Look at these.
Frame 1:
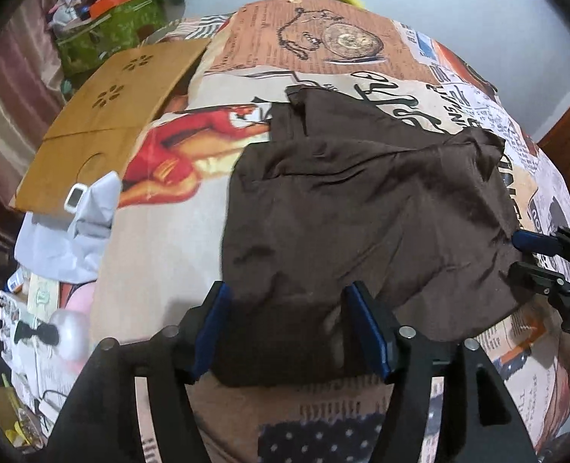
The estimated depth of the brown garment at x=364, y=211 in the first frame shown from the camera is 13.6 cm.
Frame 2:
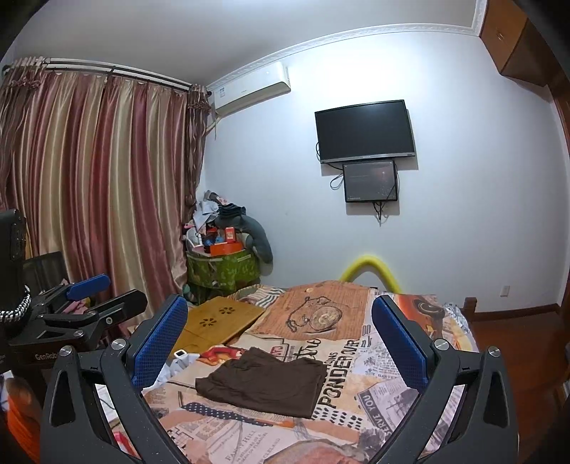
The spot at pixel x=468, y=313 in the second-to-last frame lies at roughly 10.6 cm from the camera.
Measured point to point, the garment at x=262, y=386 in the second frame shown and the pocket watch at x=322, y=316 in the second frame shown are 46.2 cm apart.
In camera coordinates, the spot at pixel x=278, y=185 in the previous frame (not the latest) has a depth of 14.0 cm.
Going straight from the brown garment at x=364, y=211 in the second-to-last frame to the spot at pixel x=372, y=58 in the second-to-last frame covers 39.0 cm.
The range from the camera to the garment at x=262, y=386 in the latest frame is 41.3 cm.
